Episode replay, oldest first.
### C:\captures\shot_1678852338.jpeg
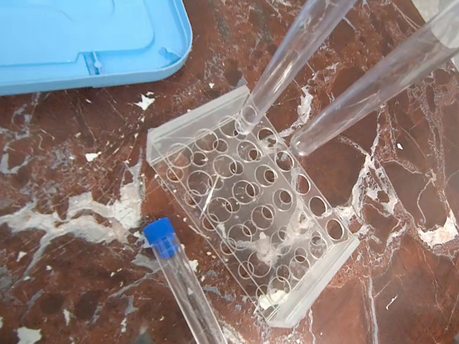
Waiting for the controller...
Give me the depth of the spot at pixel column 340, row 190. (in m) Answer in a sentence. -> It's 0.250 m away.
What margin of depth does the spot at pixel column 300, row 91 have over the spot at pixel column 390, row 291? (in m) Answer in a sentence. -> It's 0.050 m farther away.
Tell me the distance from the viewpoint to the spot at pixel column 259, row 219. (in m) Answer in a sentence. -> It's roughly 0.222 m from the lens.
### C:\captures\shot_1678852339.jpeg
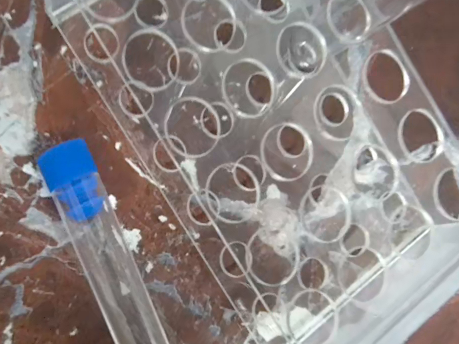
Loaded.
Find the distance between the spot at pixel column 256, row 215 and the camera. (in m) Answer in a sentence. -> The depth is 0.154 m.
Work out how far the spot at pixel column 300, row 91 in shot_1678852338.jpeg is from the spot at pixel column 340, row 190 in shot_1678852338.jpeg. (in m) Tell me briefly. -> Estimated: 0.095 m.
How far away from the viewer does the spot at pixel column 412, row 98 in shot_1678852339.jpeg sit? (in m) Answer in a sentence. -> The spot at pixel column 412, row 98 in shot_1678852339.jpeg sits about 0.185 m away.
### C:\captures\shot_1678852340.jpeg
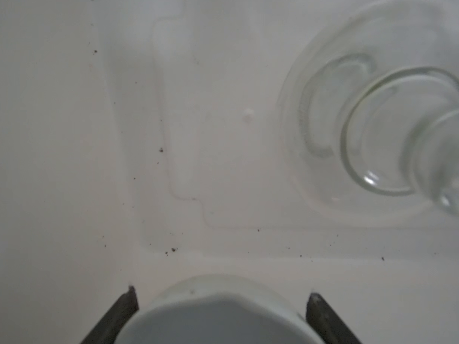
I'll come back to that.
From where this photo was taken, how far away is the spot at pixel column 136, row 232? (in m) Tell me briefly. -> Depth: 0.175 m.
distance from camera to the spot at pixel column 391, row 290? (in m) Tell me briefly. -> Approximately 0.178 m.
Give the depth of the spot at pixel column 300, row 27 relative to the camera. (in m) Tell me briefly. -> Close to 0.125 m.
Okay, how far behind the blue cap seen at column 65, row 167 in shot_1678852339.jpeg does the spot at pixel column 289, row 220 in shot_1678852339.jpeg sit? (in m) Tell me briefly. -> 0.034 m.
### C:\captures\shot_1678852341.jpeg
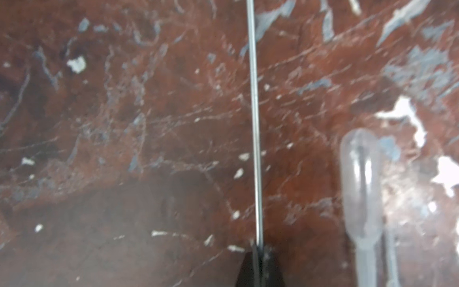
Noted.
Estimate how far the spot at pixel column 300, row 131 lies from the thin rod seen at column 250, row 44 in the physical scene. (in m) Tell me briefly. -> Best guess: 0.030 m.
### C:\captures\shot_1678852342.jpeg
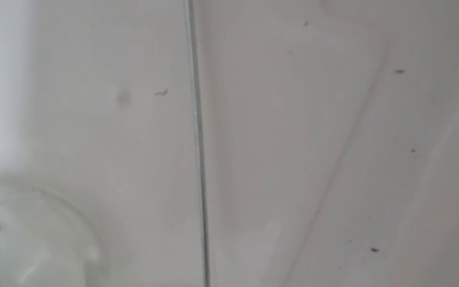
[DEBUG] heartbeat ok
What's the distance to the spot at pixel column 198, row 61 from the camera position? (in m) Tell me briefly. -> Looks like 0.098 m.
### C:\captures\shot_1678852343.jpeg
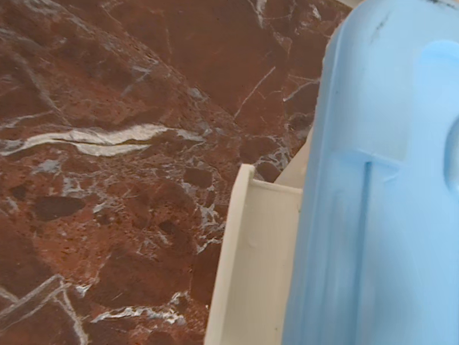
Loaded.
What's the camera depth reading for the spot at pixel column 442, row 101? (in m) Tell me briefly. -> Estimated at 0.129 m.
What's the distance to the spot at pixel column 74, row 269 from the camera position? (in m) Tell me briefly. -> Roughly 0.261 m from the viewpoint.
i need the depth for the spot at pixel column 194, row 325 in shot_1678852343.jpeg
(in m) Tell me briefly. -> 0.265 m.
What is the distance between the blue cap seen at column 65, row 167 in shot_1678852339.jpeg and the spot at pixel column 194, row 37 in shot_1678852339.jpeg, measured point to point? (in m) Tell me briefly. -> Roughly 0.062 m in a straight line.
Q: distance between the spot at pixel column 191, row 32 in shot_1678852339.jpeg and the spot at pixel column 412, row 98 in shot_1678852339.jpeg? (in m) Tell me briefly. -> Straight line: 0.087 m.
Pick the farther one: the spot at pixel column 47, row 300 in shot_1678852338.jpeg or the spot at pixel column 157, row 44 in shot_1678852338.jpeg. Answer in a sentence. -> The spot at pixel column 157, row 44 in shot_1678852338.jpeg lies farther out.
